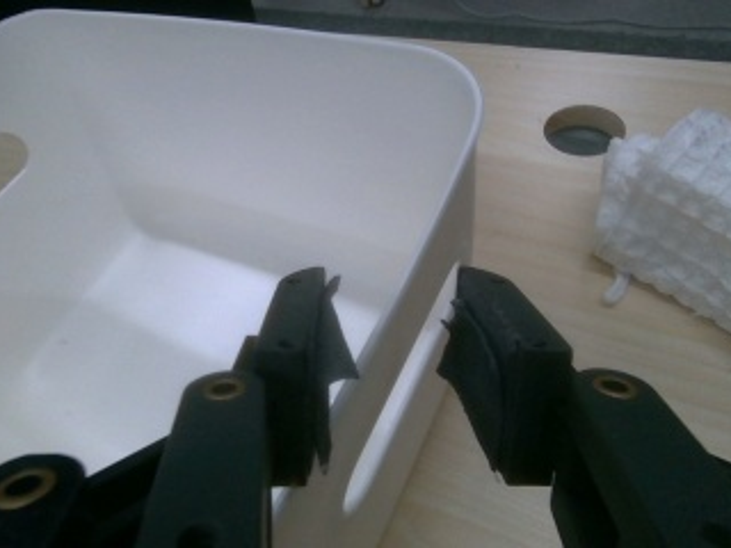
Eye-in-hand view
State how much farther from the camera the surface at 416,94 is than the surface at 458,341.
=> 9.6 cm
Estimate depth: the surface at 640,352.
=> 24.3 cm
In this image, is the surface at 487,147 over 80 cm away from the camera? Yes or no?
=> no
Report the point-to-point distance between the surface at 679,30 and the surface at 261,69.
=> 151.1 cm
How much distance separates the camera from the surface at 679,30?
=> 132.2 cm
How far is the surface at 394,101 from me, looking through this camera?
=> 19.5 cm
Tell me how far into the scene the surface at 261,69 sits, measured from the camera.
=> 21.3 cm
